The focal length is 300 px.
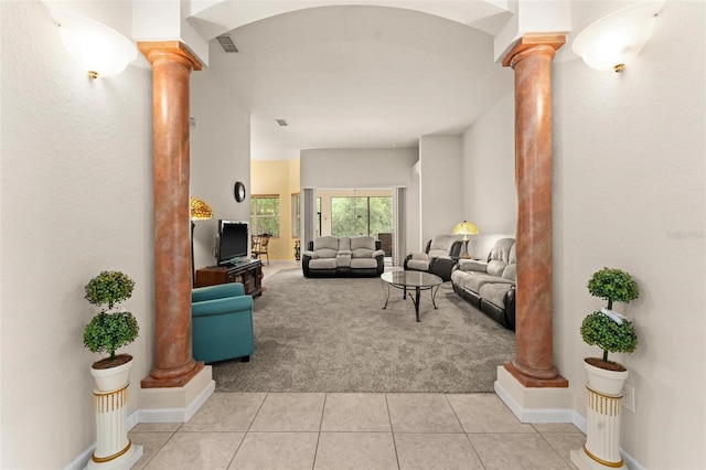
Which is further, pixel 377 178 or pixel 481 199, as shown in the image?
pixel 377 178

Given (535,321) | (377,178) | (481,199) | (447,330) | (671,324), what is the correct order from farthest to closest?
1. (377,178)
2. (481,199)
3. (447,330)
4. (535,321)
5. (671,324)

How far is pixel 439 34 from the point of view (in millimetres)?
3359

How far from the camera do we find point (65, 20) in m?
1.40

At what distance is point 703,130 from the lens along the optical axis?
1172 millimetres

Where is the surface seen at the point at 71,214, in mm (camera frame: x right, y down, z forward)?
(-1399, -101, 1508)

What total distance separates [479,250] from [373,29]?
468 cm

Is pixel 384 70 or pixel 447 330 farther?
pixel 384 70

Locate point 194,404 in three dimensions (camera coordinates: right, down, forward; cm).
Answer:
(-105, 112, 201)

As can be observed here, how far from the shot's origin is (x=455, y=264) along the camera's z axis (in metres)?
5.92

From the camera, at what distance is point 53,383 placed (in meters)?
1.41

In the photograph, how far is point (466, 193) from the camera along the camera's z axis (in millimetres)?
7336

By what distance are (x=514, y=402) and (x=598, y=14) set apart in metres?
2.33

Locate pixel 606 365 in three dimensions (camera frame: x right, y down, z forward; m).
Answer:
(1.25, 0.65, 1.50)

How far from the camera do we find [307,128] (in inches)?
268

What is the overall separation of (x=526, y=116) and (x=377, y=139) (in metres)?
6.07

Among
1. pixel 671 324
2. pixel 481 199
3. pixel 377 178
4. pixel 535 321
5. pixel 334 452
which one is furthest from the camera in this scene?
pixel 377 178

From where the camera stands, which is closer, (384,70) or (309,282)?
(384,70)

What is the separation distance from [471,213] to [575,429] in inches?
220

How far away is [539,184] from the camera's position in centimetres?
193

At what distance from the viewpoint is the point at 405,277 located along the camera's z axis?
445 cm

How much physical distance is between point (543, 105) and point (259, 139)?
6884mm

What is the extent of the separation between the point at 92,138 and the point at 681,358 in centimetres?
297
